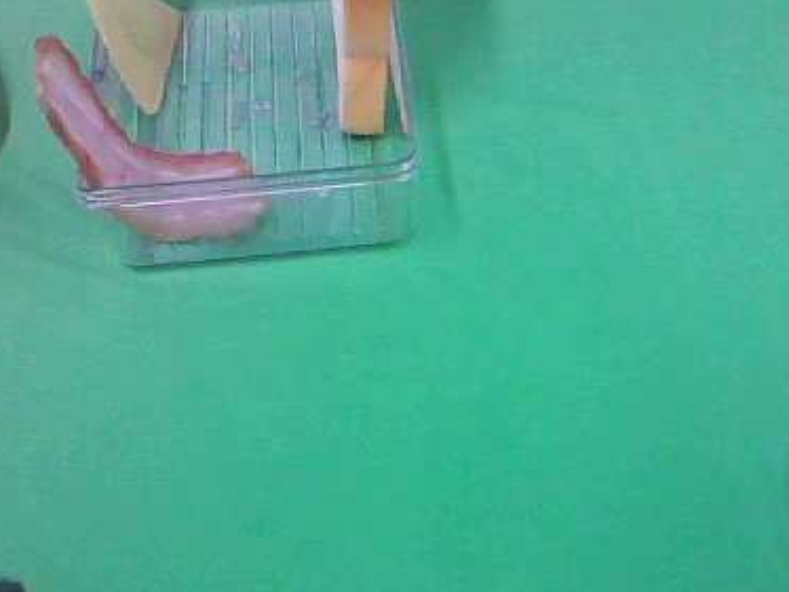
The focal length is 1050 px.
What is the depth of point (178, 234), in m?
0.434
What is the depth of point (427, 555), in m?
0.360
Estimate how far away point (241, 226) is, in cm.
43.6
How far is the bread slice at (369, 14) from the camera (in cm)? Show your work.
Physical span ≈ 2.4 cm
Endpoints: (333, 13), (390, 16)
Apparent span = √((390 - 333)² + (16 - 13)²) = 57 px
Distance from the camera = focal length · physical span / apparent span = 1050 · 2.4 / 57 = 44.2 cm
